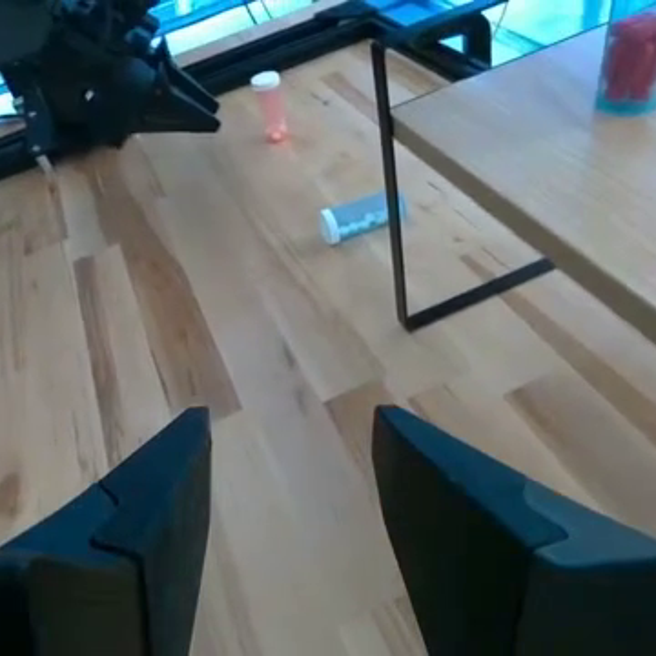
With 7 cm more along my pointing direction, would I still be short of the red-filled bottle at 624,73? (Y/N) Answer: Y
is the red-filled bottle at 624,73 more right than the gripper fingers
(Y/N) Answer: Y
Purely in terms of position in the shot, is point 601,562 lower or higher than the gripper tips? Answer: lower
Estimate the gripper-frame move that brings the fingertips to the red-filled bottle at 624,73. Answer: 13.7 cm to the right / 6.9 cm up / 15.4 cm forward
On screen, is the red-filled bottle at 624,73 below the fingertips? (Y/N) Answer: N
